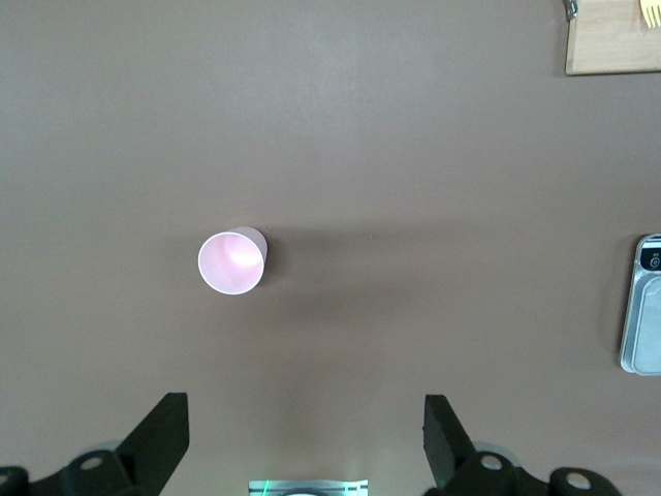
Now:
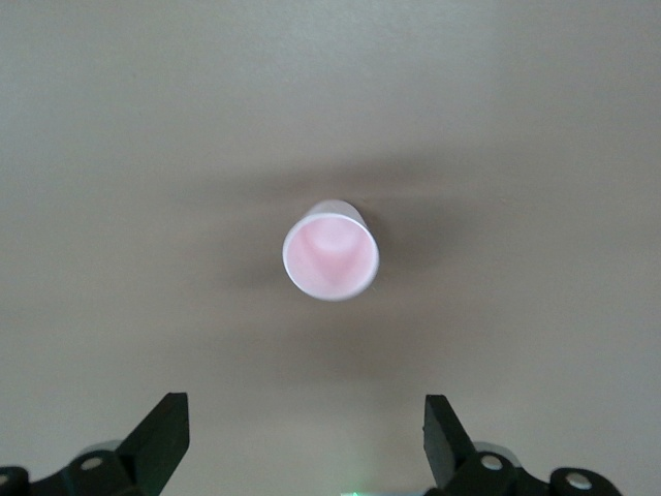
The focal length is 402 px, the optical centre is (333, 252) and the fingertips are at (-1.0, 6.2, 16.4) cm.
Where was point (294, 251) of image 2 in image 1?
[208, 258]
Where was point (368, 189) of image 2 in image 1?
[272, 221]
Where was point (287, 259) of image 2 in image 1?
[201, 262]
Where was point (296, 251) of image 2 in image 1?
[210, 258]
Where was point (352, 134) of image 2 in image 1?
[262, 181]
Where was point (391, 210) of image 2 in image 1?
[288, 237]
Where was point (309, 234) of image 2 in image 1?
[221, 246]
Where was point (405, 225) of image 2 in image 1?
[296, 248]
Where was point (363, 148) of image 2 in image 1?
[269, 191]
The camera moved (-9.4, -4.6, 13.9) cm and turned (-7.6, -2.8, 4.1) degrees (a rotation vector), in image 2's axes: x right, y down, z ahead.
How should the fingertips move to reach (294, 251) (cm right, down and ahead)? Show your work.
Same point in image 1: (208, 258)
Lens distortion: small
Corrected for the turn = (208, 258) rotated by (7.6, 2.8, -4.1) degrees = (227, 213)
Disparity in x = 227 − 294 = -67 px
Pixels from centre = 227 − 333 = -106 px
Depth = (focal length × move right − pixels from centre × move ahead) / disparity = (402 × (-9.4) − (-106) × 13.9) / (-67) = (-3778.8 − (-1473.4)) / (-67) = -2305.4 / (-67) = 34.4 cm
Right of the camera = (x − centre x) × depth / focal length = (294 − 333) × 34.4 / 402 = -3.3 cm
Down from the camera = (y − centre y) × depth / focal length = (251 − 252) × 34.4 / 402 = -0.1 cm
Offset = (right, down, depth) − fingertips = (-3.3, -0.1, 34.4) − (-1.0, 6.2, 16.4) = (-2.3, -6.3, 18.0) cm
Is that point where the fingertips would close? no
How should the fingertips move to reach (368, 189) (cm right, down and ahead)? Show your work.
Same point in image 1: (272, 221)
Lens distortion: small
Corrected for the turn = (272, 221) rotated by (7.6, 2.8, -4.1) degrees = (287, 171)
Disparity in x = 287 − 368 = -81 px
Pixels from centre = 287 − 333 = -46 px
Depth = (focal length × move right − pixels from centre × move ahead) / disparity = (402 × (-9.4) − (-46) × 13.9) / (-81) = (-3778.8 − (-639.4)) / (-81) = -3139.4 / (-81) = 38.8 cm
Right of the camera = (x − centre x) × depth / focal length = (368 − 333) × 38.8 / 402 = 3.4 cm
Down from the camera = (y − centre y) × depth / focal length = (189 − 252) × 38.8 / 402 = -6.1 cm
Offset = (right, down, depth) − fingertips = (3.4, -6.1, 38.8) − (-1.0, 6.2, 16.4) = (4.4, -12.3, 22.4) cm
Is that point where the fingertips would close? no
